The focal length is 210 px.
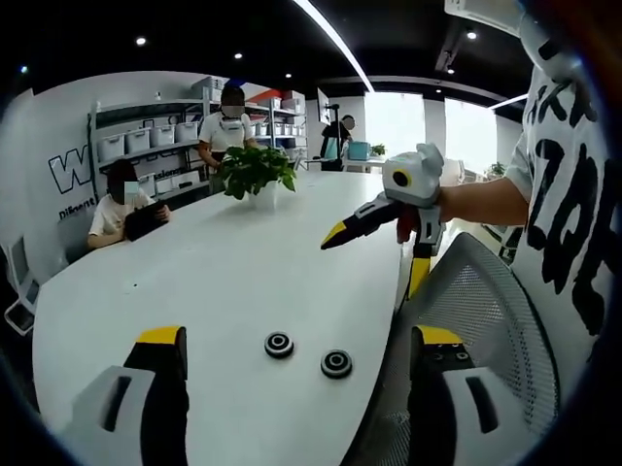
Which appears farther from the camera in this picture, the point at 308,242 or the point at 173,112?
the point at 173,112

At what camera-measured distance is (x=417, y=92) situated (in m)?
3.82

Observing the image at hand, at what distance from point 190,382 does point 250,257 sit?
365mm

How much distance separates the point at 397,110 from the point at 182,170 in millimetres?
5103

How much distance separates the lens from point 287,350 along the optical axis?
26.3 cm

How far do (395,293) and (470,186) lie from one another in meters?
0.25

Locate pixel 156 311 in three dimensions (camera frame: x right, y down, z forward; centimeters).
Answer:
(-33.0, 16.4, 34.0)

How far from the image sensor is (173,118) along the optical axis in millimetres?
2061

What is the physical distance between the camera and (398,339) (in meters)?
0.28

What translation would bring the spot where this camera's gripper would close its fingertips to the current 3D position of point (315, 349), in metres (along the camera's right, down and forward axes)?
(0.008, 0.116, 0.165)

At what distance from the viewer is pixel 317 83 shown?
170.86 inches

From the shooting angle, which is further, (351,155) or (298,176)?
(351,155)

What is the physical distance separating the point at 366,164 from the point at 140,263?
3.04 meters

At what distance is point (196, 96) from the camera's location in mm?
2056

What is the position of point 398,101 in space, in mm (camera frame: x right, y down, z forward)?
(2390, -3536, 4155)

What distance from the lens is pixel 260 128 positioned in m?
3.11

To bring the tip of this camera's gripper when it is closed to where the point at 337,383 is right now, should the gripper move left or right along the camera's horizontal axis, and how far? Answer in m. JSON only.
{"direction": "right", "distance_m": 0.037}

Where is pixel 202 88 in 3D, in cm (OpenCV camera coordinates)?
(-137.6, -193.3, 191.6)

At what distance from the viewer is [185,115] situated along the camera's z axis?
216.1 centimetres

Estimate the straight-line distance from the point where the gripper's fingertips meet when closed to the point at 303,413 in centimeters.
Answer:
17.7

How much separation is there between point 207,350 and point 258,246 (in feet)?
1.20

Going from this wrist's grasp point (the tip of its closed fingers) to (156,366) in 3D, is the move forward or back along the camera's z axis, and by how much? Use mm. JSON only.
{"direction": "back", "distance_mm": 59}

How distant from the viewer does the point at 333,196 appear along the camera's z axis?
3.458ft

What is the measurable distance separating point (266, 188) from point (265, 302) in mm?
609

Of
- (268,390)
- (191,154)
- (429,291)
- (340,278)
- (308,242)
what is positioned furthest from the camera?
(191,154)

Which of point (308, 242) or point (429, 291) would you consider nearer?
point (429, 291)

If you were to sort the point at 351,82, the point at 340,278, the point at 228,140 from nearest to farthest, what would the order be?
the point at 340,278 < the point at 228,140 < the point at 351,82
